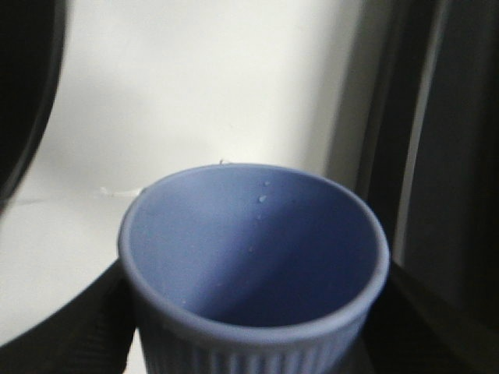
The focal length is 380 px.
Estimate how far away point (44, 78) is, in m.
0.151
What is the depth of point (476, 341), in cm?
6.9
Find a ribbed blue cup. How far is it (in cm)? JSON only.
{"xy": [255, 264], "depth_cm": 15.9}
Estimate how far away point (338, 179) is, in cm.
32.9
